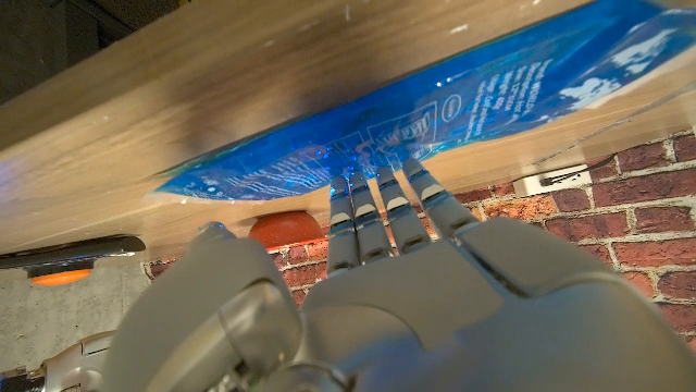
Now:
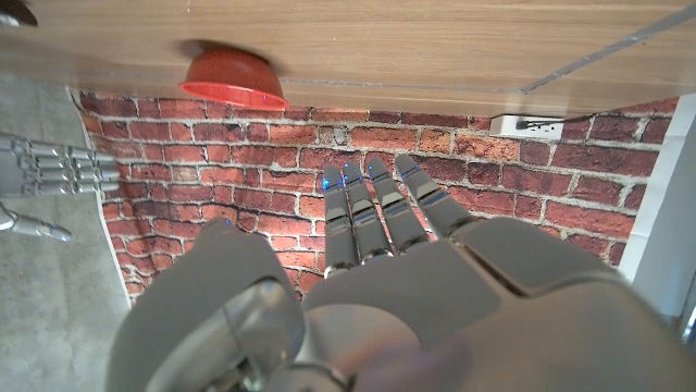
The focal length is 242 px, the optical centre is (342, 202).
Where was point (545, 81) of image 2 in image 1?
[552, 154]
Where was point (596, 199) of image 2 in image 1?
[668, 229]
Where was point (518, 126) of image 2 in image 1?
[542, 184]
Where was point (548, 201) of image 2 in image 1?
[614, 244]
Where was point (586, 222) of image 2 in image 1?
[672, 256]
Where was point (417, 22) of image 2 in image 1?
[427, 165]
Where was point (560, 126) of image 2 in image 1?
[586, 172]
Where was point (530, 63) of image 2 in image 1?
[532, 152]
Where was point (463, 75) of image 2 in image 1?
[475, 171]
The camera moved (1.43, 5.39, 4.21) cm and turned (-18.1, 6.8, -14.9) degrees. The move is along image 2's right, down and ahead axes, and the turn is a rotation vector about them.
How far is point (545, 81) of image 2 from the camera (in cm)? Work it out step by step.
Same point in image 1: (552, 154)
Lens distortion: small, but non-square pixels can throw off triangulation
Depth ≈ 36.1 cm
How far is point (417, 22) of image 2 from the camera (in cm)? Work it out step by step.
Same point in image 1: (427, 165)
Lens distortion: small, but non-square pixels can throw off triangulation
Depth ≈ 23.6 cm
